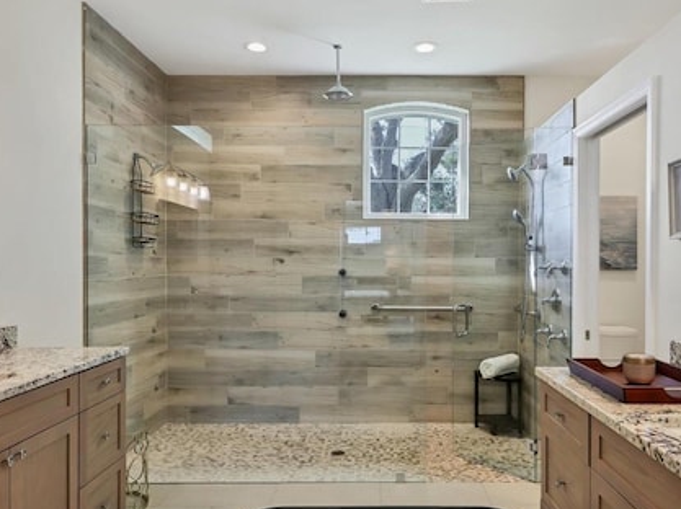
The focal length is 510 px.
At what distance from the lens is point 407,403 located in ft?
13.1

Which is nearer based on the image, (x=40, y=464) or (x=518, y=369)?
(x=40, y=464)

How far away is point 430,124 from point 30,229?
9.57ft

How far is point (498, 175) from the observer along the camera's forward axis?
3999 millimetres

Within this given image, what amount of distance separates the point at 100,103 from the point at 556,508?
3330 mm

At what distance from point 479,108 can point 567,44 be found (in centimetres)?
84

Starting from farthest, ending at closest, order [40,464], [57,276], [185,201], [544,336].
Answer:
[185,201]
[544,336]
[57,276]
[40,464]

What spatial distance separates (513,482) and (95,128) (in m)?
3.34

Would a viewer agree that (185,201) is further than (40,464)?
Yes

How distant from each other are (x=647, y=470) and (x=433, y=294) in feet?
9.25

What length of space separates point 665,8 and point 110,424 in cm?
365

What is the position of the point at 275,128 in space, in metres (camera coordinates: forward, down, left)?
(4.19, -1.01, 0.51)

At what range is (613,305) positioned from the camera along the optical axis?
12.6 ft

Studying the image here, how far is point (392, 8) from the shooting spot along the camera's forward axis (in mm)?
2977

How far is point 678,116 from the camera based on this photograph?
2130mm

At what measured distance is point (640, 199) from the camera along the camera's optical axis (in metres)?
3.86

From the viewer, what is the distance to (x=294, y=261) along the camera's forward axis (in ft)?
13.4

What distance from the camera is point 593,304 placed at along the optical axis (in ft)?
10.3

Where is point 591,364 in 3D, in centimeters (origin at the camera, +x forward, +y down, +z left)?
(192, 43, -99)

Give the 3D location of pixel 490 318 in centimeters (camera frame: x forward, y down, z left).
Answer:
(392, 51, -119)

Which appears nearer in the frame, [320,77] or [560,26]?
[560,26]

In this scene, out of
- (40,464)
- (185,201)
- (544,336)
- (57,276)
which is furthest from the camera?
(185,201)

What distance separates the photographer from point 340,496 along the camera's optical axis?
2.88m
